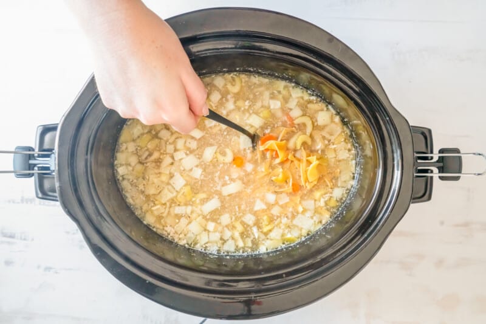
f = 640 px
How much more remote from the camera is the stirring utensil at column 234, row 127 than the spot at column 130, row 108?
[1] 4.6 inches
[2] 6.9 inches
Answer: 1
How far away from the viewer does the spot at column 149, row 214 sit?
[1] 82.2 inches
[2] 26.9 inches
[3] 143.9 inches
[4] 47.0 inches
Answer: 2
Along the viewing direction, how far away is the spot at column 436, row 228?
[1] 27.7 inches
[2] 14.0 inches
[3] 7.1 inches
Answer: 1
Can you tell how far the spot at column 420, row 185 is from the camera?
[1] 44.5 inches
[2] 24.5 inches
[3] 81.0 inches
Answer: 2
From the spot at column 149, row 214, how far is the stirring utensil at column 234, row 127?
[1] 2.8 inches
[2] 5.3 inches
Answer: 2
